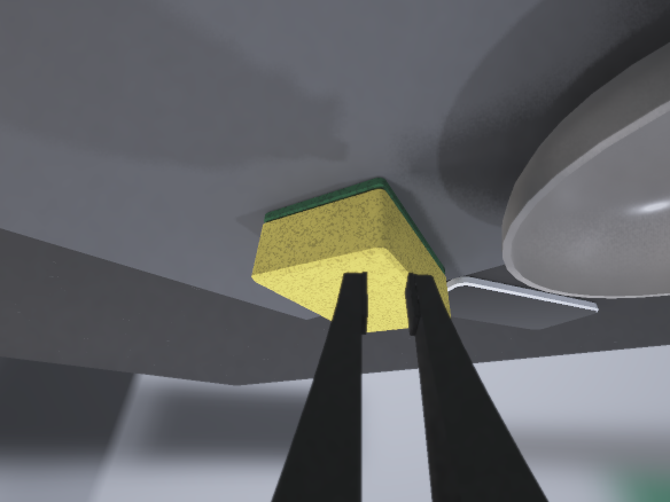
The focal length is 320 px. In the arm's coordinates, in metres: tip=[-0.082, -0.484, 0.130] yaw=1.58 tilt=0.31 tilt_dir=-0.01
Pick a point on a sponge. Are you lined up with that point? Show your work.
Sponge: at (344, 243)
Where the gripper would land: (383, 140)
Error right in the picture ~ -0.015 m
Error up in the picture ~ -0.030 m
Picture right, in the arm's axes = (cos(yaw), sin(yaw)) = (cos(1.58), sin(1.58)) = (-0.009, 1.000)
Picture up, in the arm's axes = (-sin(yaw), cos(yaw)) = (-1.000, -0.009)
Move = error right * picture right + error up * picture up = -0.015 * (-0.009, 1.000) + (-0.030) * (-1.000, -0.009) = (0.030, -0.015) m
Target = tip + move = (-0.082, -0.484) + (0.030, -0.015) = (-0.052, -0.499) m
Distance to move = sqrt(0.030**2 + (-0.015)**2) = 0.034 m
Lined up (within 0.02 m)? 0.034 >= 0.02, so no
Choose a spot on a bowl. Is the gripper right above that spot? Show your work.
Bowl: at (660, 177)
Where the gripper would land: (383, 140)
Error right in the picture ~ 0.123 m
Error up in the picture ~ -0.012 m
Picture right, in the arm's axes = (cos(yaw), sin(yaw)) = (cos(1.58), sin(1.58)) = (-0.009, 1.000)
Picture up, in the arm's axes = (-sin(yaw), cos(yaw)) = (-1.000, -0.009)
Move = error right * picture right + error up * picture up = 0.123 * (-0.009, 1.000) + (-0.012) * (-1.000, -0.009) = (0.011, 0.123) m
Target = tip + move = (-0.082, -0.484) + (0.011, 0.123) = (-0.071, -0.361) m
Distance to move = sqrt(0.011**2 + 0.123**2) = 0.123 m
Lined up (within 0.02 m)? 0.123 >= 0.02, so no
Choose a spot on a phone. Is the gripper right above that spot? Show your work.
Phone: at (513, 304)
Where the gripper would land: (383, 140)
Error right in the picture ~ 0.127 m
Error up in the picture ~ -0.175 m
Picture right, in the arm's axes = (cos(yaw), sin(yaw)) = (cos(1.58), sin(1.58)) = (-0.009, 1.000)
Picture up, in the arm's axes = (-sin(yaw), cos(yaw)) = (-1.000, -0.009)
Move = error right * picture right + error up * picture up = 0.127 * (-0.009, 1.000) + (-0.175) * (-1.000, -0.009) = (0.174, 0.129) m
Target = tip + move = (-0.082, -0.484) + (0.174, 0.129) = (0.092, -0.355) m
Distance to move = sqrt(0.174**2 + 0.129**2) = 0.217 m
Lined up (within 0.02 m)? 0.217 >= 0.02, so no
